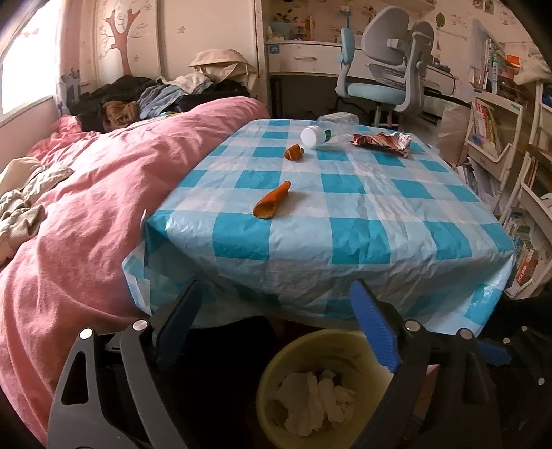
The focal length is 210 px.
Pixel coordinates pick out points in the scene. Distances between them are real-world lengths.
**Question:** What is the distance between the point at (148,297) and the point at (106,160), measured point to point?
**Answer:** 12.9 in

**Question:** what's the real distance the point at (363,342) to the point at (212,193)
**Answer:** 12.2 in

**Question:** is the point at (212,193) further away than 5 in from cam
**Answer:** Yes

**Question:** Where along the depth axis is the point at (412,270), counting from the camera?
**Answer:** 6.8 in

